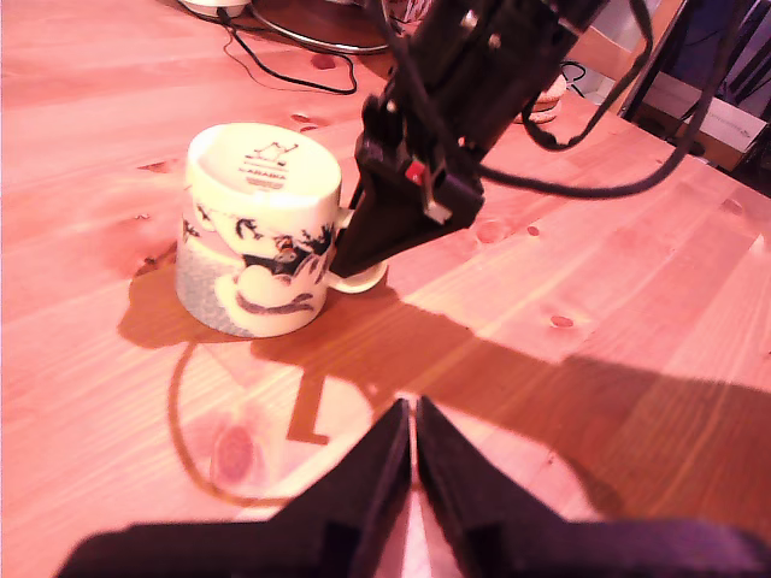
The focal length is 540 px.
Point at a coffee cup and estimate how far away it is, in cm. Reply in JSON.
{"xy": [259, 230], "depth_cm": 24.6}
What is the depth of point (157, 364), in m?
0.26
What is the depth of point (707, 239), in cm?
53.3
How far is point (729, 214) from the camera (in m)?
0.59
